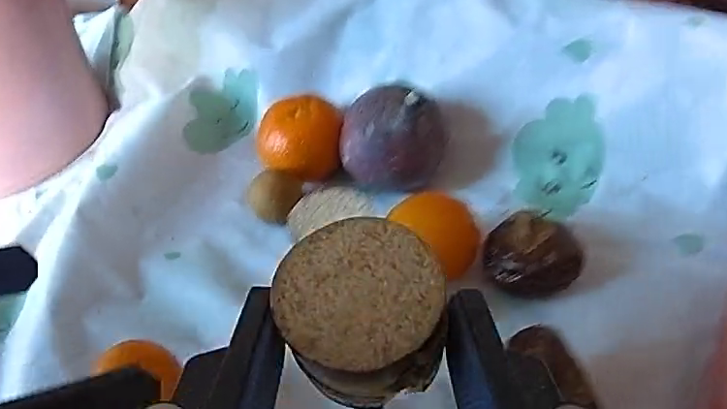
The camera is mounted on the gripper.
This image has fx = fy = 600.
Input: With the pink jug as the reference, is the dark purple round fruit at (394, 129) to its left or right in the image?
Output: right
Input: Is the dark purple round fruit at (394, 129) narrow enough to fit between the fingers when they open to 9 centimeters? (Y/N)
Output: Y
